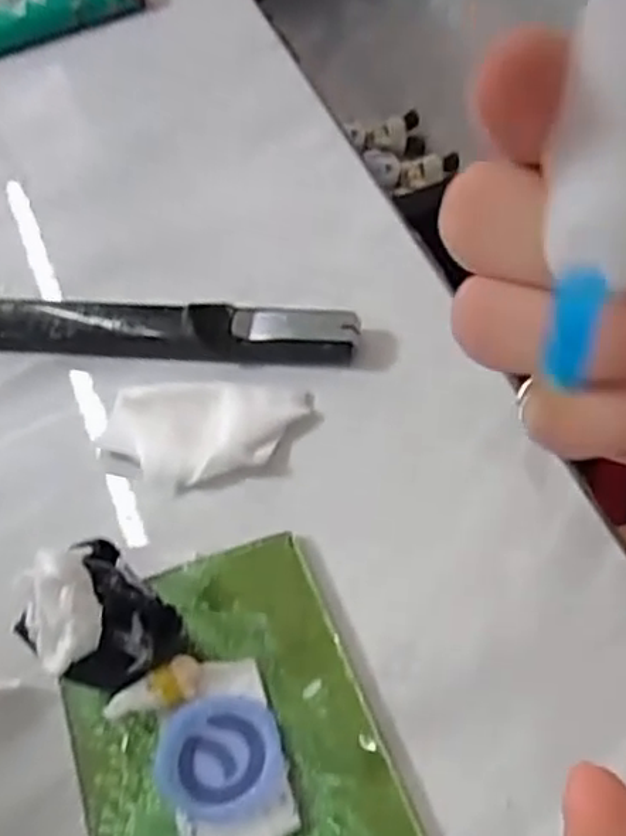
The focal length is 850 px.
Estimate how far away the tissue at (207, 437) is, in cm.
23.6
